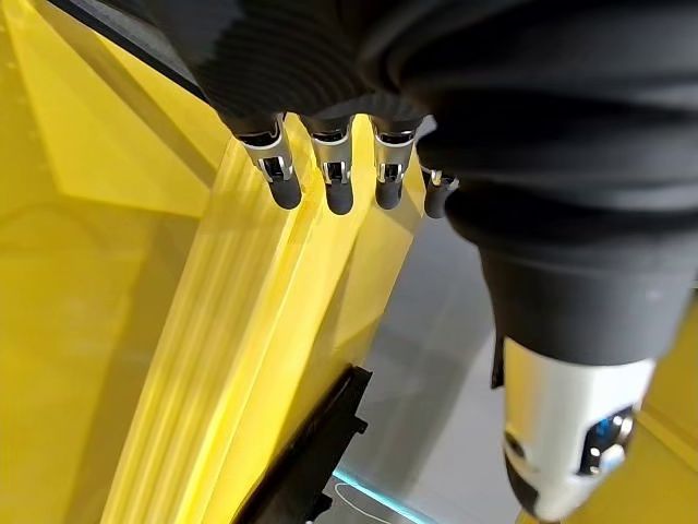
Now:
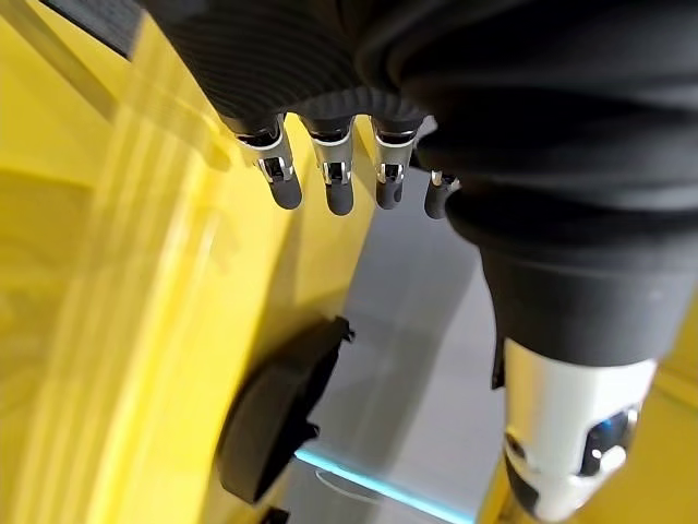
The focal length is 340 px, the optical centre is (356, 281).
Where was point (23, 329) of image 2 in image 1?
[88, 333]
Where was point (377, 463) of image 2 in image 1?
[397, 483]
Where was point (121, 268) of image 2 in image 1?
[219, 312]
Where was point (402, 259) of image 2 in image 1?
[435, 282]
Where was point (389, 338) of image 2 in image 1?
[417, 360]
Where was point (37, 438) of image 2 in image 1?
[131, 455]
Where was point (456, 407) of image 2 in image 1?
[480, 435]
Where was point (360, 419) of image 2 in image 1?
[382, 438]
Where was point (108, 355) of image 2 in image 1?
[201, 387]
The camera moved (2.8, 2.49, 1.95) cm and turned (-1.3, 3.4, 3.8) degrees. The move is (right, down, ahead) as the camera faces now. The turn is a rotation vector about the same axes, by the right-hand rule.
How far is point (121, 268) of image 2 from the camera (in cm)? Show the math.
Match in image 1: (219, 312)
Lens distortion: small
Corrected for the turn = (219, 312) rotated by (1.3, -3.4, -3.8) degrees = (197, 315)
Shift in x = 197 − 121 = 76 px
Pixels from centre = 197 − 356 = -159 px
Depth = (focal length × move right − pixels from centre × move ahead) / shift = (340 × 2.8 − (-159) × 1.95) / 76 = (952 − (-310.05)) / 76 = 1262.05 / 76 = 16.6 cm
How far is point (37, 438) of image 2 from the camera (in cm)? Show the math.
Match in image 1: (131, 455)
Lens distortion: small
Corrected for the turn = (131, 455) rotated by (1.3, -3.4, -3.8) degrees = (116, 468)
Shift in x = 116 − 37 = 79 px
Pixels from centre = 116 − 356 = -240 px
Depth = (focal length × move right − pixels from centre × move ahead) / shift = (340 × 2.8 − (-240) × 1.95) / 79 = (952 − (-468)) / 79 = 1420 / 79 = 18.0 cm
